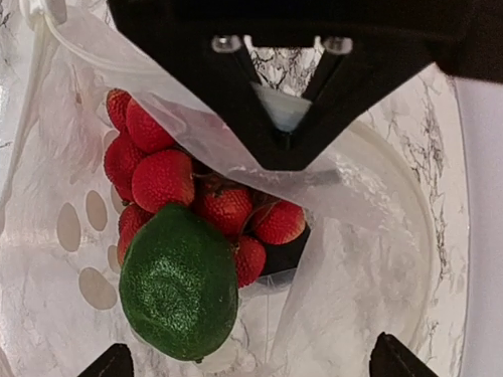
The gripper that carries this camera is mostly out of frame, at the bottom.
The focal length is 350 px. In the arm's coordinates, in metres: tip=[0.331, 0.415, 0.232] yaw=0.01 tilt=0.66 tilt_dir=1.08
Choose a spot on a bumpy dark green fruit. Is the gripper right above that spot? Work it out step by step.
Bumpy dark green fruit: at (179, 280)
Going straight down, the gripper lands at: (197, 311)
Gap right in the picture ≈ -0.009 m
Gap up in the picture ≈ 0.015 m
Picture right, in the arm's axes = (cos(yaw), sin(yaw)) = (cos(0.01), sin(0.01)) = (1.000, 0.010)
Picture up, in the arm's axes = (-sin(yaw), cos(yaw)) = (-0.010, 1.000)
Move = gap right × picture right + gap up × picture up = -0.009 × (1.000, 0.010) + 0.015 × (-0.010, 1.000) = (-0.009, 0.015) m
Goal = tip + move = (0.331, 0.415) + (-0.009, 0.015) = (0.322, 0.430) m
Distance to move = √((-0.009)² + 0.015²) = 0.017 m
Lined up (within 0.02 m)? 0.017 < 0.02, so yes
